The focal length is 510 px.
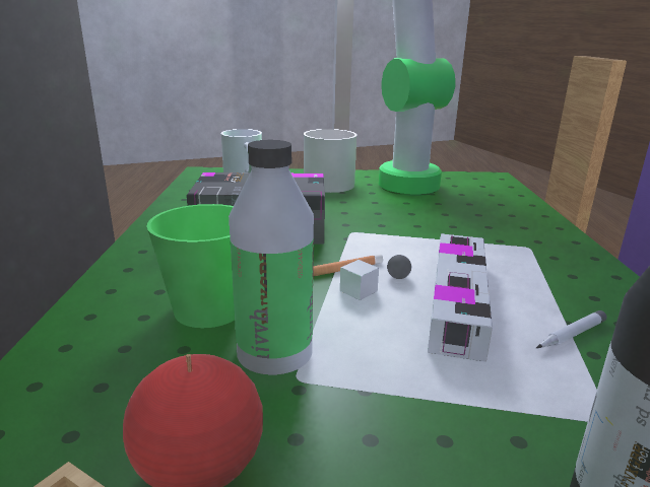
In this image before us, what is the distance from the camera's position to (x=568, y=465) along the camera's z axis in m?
0.312

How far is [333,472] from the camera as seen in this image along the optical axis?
304mm

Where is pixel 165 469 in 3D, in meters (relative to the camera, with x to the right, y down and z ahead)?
(-0.080, 0.113, 0.254)

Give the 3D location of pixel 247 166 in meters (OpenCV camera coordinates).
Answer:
(-0.131, -0.129, 0.851)

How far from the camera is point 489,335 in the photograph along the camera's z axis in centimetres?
39.6

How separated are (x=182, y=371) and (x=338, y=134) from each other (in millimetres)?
644

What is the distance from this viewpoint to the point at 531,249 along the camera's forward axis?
0.619 meters

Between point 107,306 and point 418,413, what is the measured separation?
0.302m

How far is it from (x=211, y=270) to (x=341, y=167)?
0.430 metres

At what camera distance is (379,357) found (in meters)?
0.410

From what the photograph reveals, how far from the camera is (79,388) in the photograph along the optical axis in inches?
14.54

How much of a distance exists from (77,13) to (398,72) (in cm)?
54.7

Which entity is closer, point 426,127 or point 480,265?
point 480,265

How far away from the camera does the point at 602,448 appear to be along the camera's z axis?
230 millimetres

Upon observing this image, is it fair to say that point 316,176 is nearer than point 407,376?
No

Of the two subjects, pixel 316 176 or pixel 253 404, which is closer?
pixel 253 404

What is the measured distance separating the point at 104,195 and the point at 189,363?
0.786 m

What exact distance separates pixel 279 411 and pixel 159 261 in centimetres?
16.5

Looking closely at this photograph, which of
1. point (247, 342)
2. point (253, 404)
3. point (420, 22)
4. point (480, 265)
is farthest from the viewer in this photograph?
point (420, 22)

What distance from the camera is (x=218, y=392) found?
0.268m

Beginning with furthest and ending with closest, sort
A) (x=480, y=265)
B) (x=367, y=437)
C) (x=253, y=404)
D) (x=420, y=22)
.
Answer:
(x=420, y=22), (x=480, y=265), (x=367, y=437), (x=253, y=404)

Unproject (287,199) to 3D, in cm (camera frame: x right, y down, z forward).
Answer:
(-2.5, -3.0, 34.6)

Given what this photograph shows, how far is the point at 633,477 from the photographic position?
0.218m
